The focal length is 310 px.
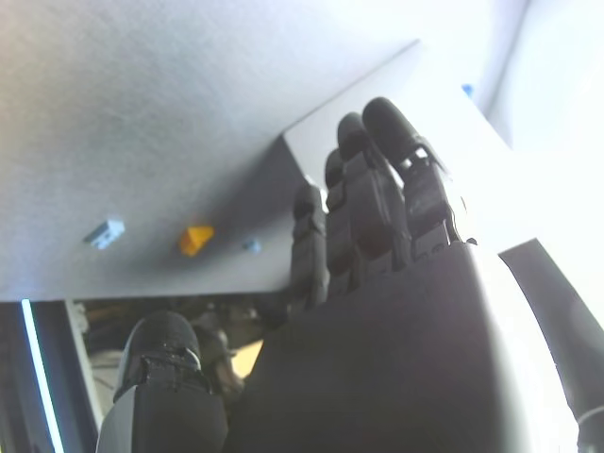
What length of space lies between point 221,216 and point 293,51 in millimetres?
216

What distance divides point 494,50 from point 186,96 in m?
0.308

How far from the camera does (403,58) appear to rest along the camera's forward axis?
0.837 feet

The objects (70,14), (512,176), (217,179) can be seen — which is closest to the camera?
(70,14)

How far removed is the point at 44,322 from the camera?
1.780 feet

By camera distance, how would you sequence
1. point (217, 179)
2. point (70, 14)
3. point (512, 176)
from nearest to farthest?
point (70, 14) → point (512, 176) → point (217, 179)

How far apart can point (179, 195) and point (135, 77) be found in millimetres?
134

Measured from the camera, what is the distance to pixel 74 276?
0.336 m

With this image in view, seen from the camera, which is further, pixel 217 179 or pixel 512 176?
pixel 217 179

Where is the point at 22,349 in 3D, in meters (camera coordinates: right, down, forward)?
(-0.476, 0.172, 0.478)

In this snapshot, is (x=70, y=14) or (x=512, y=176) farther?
(x=512, y=176)

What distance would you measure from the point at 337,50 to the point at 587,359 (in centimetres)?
60.9

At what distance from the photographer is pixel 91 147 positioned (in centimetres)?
20.6

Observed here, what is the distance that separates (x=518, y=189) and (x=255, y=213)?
29.2 cm

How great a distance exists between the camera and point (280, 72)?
0.727 ft

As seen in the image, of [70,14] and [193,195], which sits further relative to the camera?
[193,195]

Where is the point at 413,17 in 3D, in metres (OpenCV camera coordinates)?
(0.068, -0.167, 0.230)

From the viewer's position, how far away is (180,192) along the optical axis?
0.294m

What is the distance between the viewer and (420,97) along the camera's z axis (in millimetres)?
246

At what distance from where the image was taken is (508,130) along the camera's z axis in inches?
17.42

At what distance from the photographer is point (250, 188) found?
343 millimetres

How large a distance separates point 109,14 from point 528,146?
0.474m

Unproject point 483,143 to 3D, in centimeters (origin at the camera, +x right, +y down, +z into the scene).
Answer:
(11.7, -7.1, 22.7)
